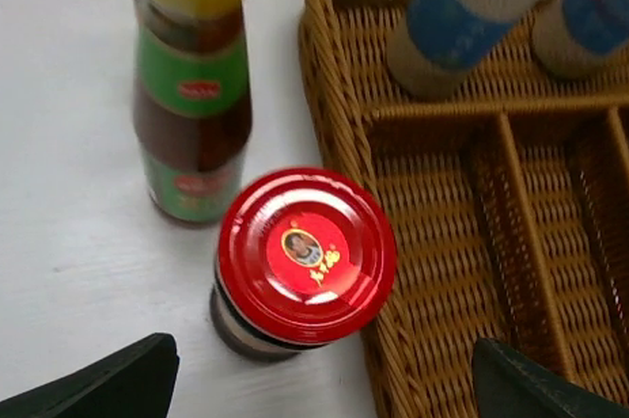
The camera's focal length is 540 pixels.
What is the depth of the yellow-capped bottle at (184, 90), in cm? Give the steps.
Real size ≈ 4.2 cm
Edge pixels: (136, 90), (249, 90)
Size in the image = 249 - 136 = 113 px
Depth = focal length × real size / size in the image = 540 × 4.2 / 113 = 20.1 cm
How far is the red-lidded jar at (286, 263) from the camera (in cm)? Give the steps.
Real size ≈ 6.5 cm
Edge pixels: (216, 255), (394, 276)
Size in the image = √((394 - 216)² + (276 - 255)²) = 179 px
Depth = focal length × real size / size in the image = 540 × 6.5 / 179 = 19.6 cm
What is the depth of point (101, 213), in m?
0.304
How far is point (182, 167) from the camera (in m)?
0.235
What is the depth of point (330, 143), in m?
0.315
